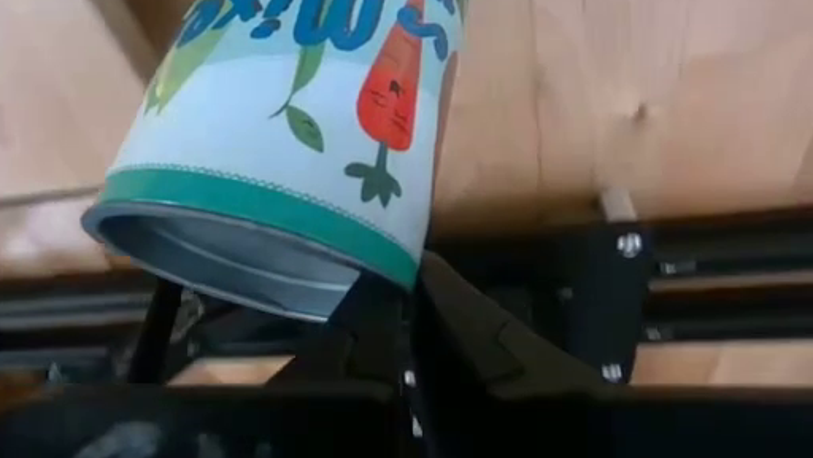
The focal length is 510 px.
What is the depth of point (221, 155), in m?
0.080
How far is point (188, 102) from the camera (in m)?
0.087
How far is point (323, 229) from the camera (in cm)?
7.9
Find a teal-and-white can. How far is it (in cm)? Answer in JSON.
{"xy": [269, 191], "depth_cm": 7.8}
